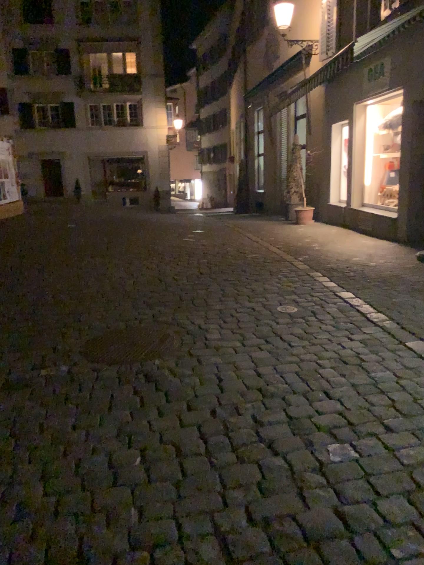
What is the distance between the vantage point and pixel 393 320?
12.7 feet

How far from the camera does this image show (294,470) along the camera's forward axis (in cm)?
209

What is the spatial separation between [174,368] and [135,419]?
623 millimetres

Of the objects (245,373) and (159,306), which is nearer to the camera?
(245,373)

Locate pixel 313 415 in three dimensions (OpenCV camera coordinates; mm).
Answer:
(553, 748, 2520)

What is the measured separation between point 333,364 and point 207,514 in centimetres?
156

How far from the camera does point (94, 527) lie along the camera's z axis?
1809 mm

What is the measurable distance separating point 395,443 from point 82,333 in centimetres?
249

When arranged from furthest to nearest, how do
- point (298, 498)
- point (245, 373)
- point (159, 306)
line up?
point (159, 306), point (245, 373), point (298, 498)

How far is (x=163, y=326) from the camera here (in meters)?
3.89

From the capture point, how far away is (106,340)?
11.9ft

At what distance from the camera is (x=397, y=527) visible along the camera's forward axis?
1753 millimetres

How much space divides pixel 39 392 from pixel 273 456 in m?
1.49

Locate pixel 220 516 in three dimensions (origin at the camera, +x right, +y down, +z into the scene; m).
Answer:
(0.04, 0.95, 1.86)

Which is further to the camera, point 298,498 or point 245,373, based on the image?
point 245,373

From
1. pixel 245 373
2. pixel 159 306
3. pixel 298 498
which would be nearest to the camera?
pixel 298 498

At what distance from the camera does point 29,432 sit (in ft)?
8.02

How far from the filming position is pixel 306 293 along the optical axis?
4.75 meters

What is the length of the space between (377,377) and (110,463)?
1690 mm

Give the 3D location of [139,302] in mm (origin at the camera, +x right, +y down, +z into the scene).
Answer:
(-700, 254, 4547)

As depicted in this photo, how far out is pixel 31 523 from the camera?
1.83 m

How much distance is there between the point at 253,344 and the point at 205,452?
135 centimetres
